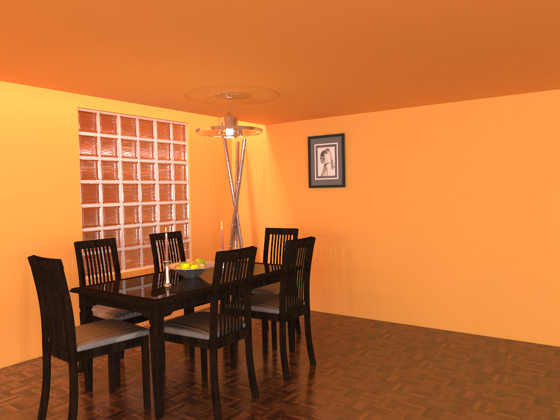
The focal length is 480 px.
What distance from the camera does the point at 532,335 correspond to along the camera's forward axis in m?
3.35

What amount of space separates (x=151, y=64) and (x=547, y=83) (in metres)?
2.37

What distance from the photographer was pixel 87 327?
95.6 inches

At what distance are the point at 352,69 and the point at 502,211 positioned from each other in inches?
64.9

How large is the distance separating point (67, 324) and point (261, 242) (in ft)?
8.69

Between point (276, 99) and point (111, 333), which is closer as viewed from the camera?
point (111, 333)

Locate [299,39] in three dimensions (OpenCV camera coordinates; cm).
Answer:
(8, -72, 204)

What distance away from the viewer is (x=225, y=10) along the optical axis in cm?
170

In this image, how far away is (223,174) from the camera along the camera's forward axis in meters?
4.75

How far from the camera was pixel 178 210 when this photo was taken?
4.30m

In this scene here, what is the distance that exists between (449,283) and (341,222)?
3.31 feet

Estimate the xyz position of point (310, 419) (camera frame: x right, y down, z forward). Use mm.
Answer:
(143, 988, 2285)

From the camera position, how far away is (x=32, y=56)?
2205 mm

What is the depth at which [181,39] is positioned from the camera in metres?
2.00

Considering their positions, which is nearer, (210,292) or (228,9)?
(228,9)

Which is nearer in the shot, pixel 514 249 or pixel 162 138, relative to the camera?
pixel 514 249

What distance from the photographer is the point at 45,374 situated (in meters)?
2.34

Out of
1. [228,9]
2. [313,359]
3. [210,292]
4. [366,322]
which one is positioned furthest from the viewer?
[366,322]

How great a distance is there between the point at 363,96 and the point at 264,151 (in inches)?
59.6

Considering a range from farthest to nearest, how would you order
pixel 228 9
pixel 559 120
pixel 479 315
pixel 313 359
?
pixel 479 315 → pixel 559 120 → pixel 313 359 → pixel 228 9

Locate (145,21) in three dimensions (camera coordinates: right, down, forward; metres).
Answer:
(-0.49, -0.70, 1.78)

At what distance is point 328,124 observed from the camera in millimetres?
4204

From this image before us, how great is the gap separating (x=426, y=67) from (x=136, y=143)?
2382 mm
